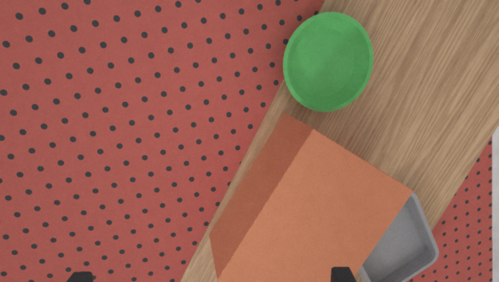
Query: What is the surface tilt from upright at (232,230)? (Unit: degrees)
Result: 0 deg
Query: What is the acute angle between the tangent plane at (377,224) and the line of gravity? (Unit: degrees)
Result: 90 deg
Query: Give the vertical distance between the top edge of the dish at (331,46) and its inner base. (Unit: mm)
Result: 9 mm
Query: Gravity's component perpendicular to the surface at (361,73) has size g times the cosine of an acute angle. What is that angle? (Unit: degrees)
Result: 54 deg
